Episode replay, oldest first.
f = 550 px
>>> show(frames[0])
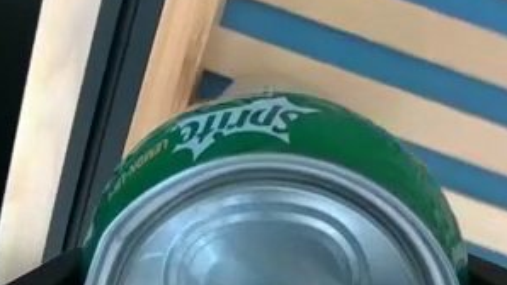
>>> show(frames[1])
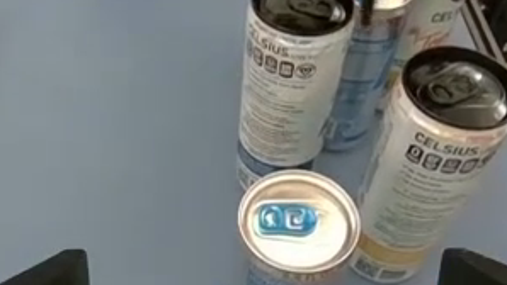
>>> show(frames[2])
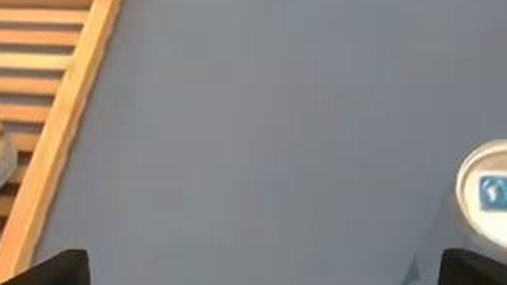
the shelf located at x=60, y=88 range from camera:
39 centimeters
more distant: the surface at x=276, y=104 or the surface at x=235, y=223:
the surface at x=276, y=104
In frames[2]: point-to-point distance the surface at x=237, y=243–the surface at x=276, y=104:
12 centimeters
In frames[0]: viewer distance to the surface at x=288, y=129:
8 centimeters
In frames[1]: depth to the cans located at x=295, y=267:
22 centimeters
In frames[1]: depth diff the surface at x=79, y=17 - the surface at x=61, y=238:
15 centimeters
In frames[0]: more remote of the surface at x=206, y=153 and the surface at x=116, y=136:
the surface at x=116, y=136
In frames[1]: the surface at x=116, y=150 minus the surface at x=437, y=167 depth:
15 centimeters
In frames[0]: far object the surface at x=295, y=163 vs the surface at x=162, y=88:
the surface at x=162, y=88
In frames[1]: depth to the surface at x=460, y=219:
40 centimeters
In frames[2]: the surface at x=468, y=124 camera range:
39 centimeters
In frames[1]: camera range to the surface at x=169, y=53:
49 centimeters
